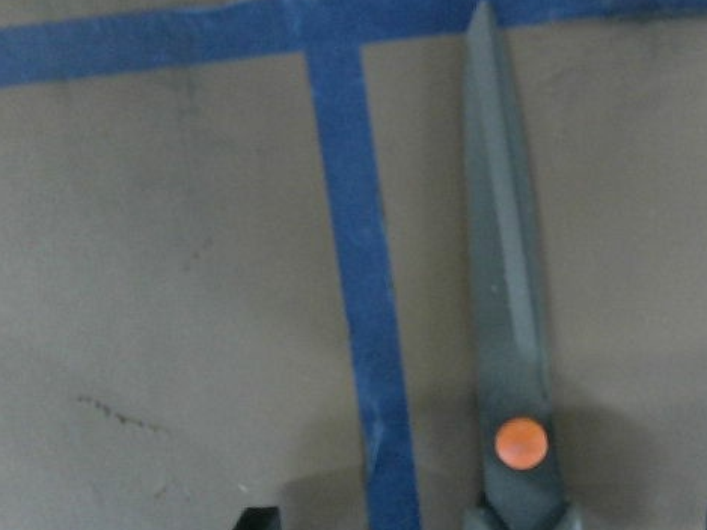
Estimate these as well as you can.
Question: Width of the orange pivot rivet please. No need to be exact.
Answer: 1 centimetre

